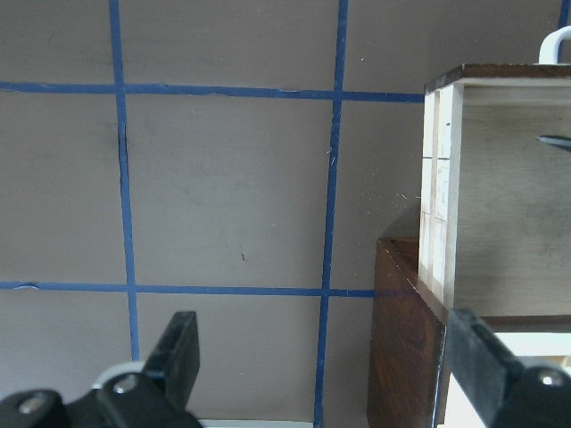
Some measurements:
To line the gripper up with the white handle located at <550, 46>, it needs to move 18.2 centimeters right.
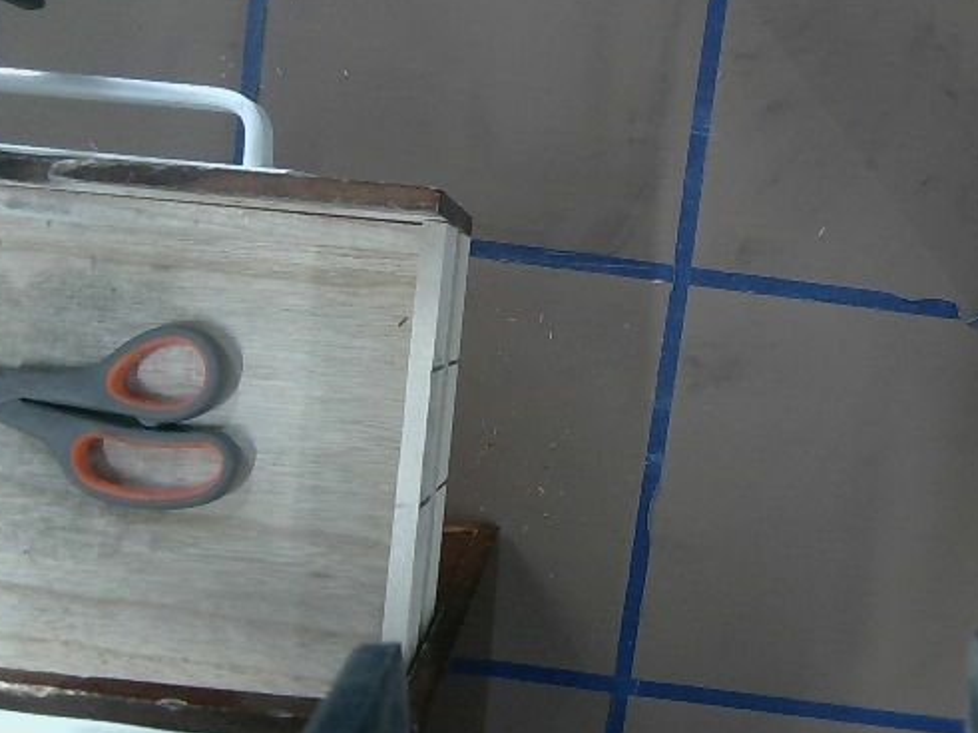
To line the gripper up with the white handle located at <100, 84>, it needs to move 21.2 centimeters left.
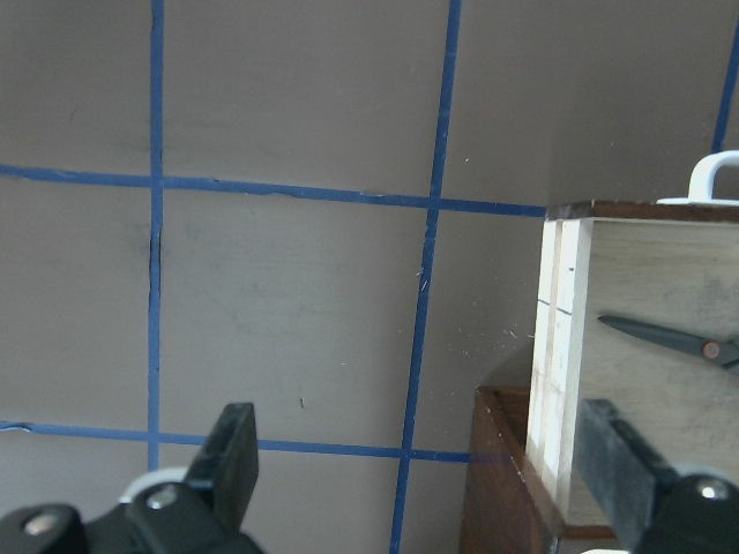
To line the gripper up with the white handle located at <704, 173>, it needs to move 18.1 centimeters right.
